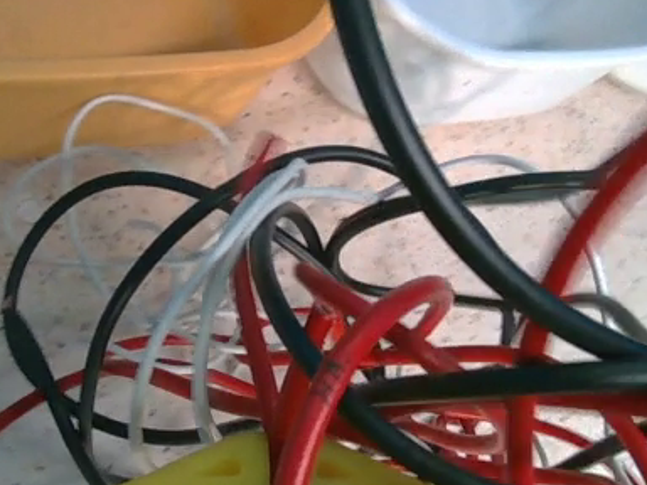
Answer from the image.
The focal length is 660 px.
[request] How far would I have to move to get from the point at (189, 113) to the point at (162, 10) in a straight line in cm?
[reply] Approx. 7.1 cm
[request] How far from the camera would you say the point at (162, 10) is in cm?
[reply] Approx. 24.4 cm
[request] Find which of the point at (543, 111) and the point at (37, 460) lies farther from the camera.
[reply] The point at (543, 111)
[request] depth from camera for the point at (21, 133)
(Unit: cm)
[reply] Approx. 17.7 cm
[request] Compute the depth of the point at (391, 399) in camera coordinates. (Unit: cm)
[reply] Approx. 8.0 cm
[request] What's the range from the camera to the point at (105, 207) in cm?
[reply] Approx. 20.8 cm
[request] So how far is the point at (105, 207) from the point at (21, 133) in cm?
[reply] Approx. 3.9 cm
[request] how far between the point at (543, 111) and the point at (37, 460)
(Unit: cm)
[reply] Approx. 26.3 cm
